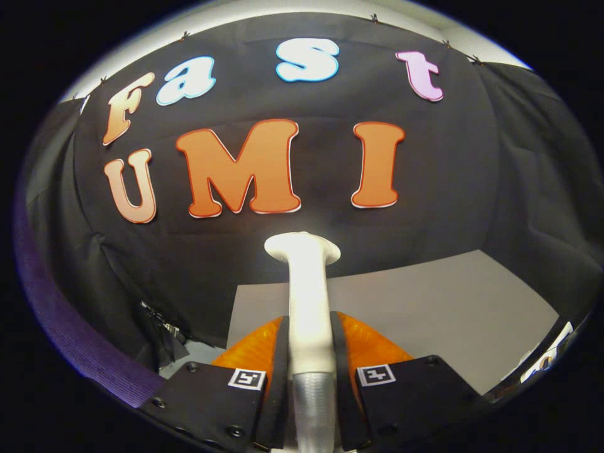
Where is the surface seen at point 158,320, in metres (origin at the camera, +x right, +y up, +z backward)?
(-0.732, -0.524, -0.735)

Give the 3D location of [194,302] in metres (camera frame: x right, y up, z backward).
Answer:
(-0.485, -0.381, -0.765)

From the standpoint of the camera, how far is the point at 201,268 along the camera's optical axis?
0.694 metres

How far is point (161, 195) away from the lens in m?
0.568

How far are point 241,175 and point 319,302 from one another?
1.732ft

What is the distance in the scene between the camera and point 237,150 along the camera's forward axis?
0.535 meters

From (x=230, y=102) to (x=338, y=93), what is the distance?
1.032ft

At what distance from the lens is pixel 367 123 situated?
0.515 metres

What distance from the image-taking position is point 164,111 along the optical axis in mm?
448

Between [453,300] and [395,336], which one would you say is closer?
[395,336]

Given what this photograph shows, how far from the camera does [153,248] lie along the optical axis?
2.133 feet

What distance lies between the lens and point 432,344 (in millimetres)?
182

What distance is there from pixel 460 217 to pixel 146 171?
1185mm

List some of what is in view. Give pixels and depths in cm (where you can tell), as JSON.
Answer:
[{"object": "white garment steamer", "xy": [306, 296], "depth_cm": 13.5}, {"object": "purple strip", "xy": [74, 333]}, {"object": "grey table", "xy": [445, 308], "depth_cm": 23.7}]

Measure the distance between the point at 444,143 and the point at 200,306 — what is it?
122.3 cm

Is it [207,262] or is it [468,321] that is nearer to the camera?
[468,321]

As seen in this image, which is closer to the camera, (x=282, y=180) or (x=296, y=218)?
(x=282, y=180)

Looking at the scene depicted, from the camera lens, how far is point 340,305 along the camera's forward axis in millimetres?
279
